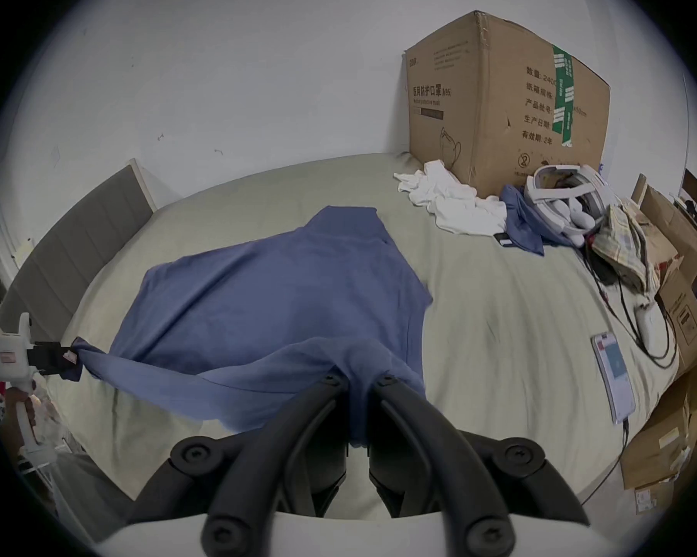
The point at (291, 307) sits 31.9 cm from the camera.
In the real scene, the point at (181, 291) and the point at (521, 372) are separated by 59.1 cm, point to point.
The estimated distance from the point at (268, 294) to the point at (522, 166) is 63.7 cm.
The picture puts the point at (181, 291) at a depth of 37.3 cm.
From the lens, the point at (522, 166) is about 38.0 cm away.
